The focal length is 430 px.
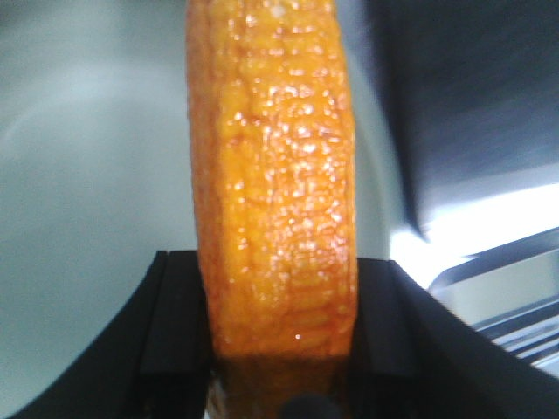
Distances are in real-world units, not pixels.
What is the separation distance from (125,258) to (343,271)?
0.100m

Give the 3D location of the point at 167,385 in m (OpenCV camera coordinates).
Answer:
(-0.020, 0.034, 0.075)

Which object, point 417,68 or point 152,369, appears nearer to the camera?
point 152,369

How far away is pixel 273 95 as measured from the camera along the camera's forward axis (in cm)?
8.0

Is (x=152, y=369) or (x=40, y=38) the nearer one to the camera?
(x=152, y=369)

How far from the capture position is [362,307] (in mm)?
91

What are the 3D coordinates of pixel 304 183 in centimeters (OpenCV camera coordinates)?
(0.5, -0.1, 8.2)

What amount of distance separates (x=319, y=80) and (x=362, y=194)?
0.267 feet

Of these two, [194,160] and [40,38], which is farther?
[40,38]

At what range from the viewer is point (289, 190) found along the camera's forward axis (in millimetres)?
82

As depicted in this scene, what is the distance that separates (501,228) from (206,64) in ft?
0.404

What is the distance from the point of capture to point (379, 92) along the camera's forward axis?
0.149 m

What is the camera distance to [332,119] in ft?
0.276

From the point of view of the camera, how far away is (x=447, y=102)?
14.8cm

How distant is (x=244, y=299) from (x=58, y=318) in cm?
10.4

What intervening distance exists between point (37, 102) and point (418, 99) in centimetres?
13.2

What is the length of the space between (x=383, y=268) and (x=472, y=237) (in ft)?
0.212

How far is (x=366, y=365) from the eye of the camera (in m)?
0.080

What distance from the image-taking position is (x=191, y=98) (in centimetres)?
8.7

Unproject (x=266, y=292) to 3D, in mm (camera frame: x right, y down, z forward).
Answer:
(-3, 20, 82)

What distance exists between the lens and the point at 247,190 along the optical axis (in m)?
0.080
